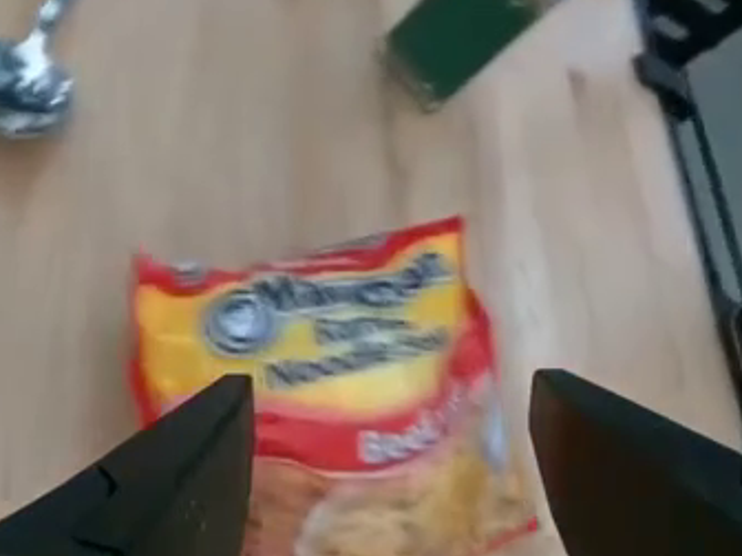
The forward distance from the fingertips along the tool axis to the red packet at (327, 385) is 84 millimeters.
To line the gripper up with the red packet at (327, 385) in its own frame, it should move 9 millimeters to the left and 45 millimeters down.
